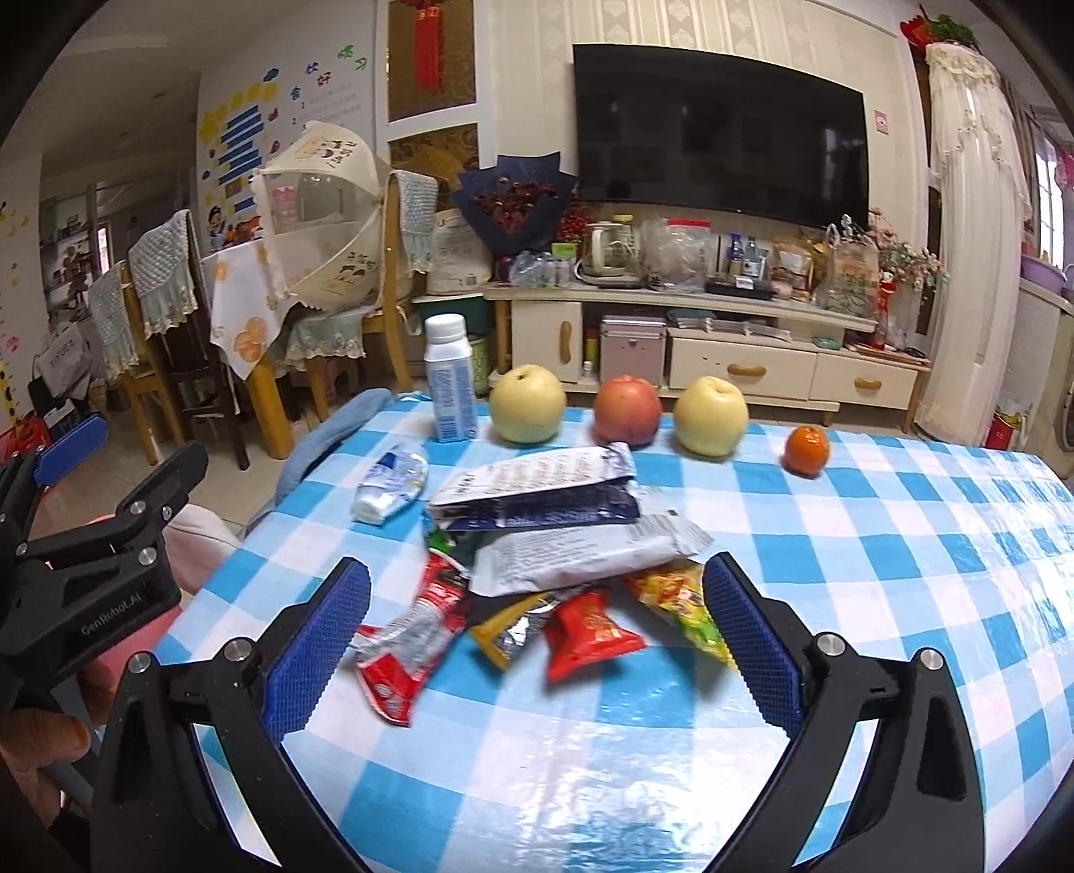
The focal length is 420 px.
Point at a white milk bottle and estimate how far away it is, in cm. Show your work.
Location: (451, 379)
Edge pixels: (426, 380), (472, 376)
Size in pixels = √((472 - 426)² + (380 - 376)²) = 46 px
Actual size ≈ 4.8 cm
Depth = focal length × actual size / size in pixels = 420 × 4.8 / 46 = 43.8 cm
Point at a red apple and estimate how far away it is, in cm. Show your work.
Location: (626, 409)
Edge pixels: (593, 407), (661, 416)
Size in pixels = √((661 - 593)² + (416 - 407)²) = 69 px
Actual size ≈ 7.1 cm
Depth = focal length × actual size / size in pixels = 420 × 7.1 / 69 = 43.2 cm
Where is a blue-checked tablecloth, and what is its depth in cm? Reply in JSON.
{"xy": [872, 536], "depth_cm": 27.8}
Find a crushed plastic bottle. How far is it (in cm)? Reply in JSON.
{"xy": [393, 483], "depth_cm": 35.3}
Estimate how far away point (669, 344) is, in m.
1.315
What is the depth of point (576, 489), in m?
0.251
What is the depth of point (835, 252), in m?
1.078
